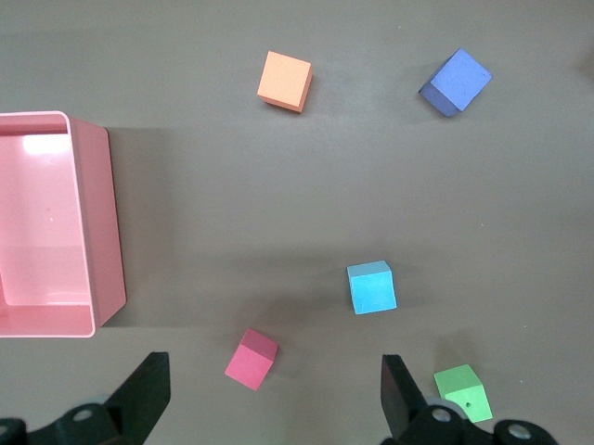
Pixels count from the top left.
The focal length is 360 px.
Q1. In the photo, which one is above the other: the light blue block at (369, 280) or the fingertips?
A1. the light blue block at (369, 280)

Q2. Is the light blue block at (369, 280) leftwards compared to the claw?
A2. no

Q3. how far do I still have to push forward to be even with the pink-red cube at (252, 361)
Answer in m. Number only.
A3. 0.381

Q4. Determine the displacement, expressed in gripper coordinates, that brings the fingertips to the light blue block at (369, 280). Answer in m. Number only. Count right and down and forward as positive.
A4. 0.112, 0.049, 0.362

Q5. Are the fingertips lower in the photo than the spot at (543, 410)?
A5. no

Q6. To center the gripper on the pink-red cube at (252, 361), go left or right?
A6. left

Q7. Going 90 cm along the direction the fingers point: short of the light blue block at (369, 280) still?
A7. no

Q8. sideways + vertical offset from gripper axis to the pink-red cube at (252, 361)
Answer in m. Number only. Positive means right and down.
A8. -0.064, 0.182

